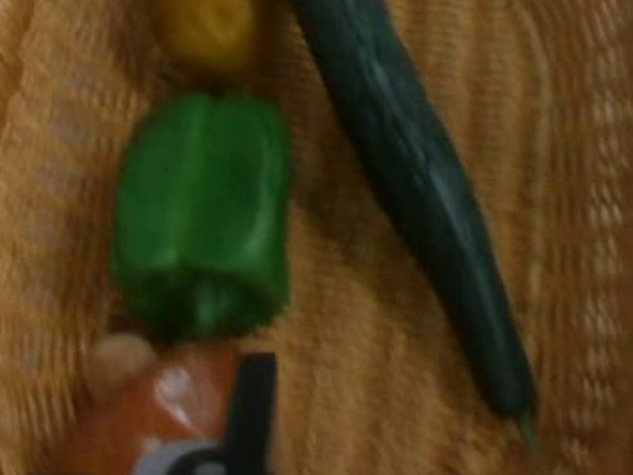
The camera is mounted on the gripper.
In this picture, how far from the camera is the pepper @ x=202, y=217 (centimeters)? Digits only. Answer: 39.5
depth of the tomato @ x=155, y=411
Report lengths in centimeters. Digits only. Answer: 37.6
From where this photo was taken, how far away is the cucumber @ x=373, y=91 (centimeters)? Digits only. Answer: 41.6
Is the spot at x=357, y=34 nearer to the camera than the spot at x=460, y=21, or the other way round? Answer: spot at x=357, y=34
20 centimetres — is the spot at x=439, y=157 closer than that to the camera? (Y/N) Answer: N
What's the z-distance of the spot at x=59, y=2 from the camera (centimeters)? Digits only. Answer: 46.2
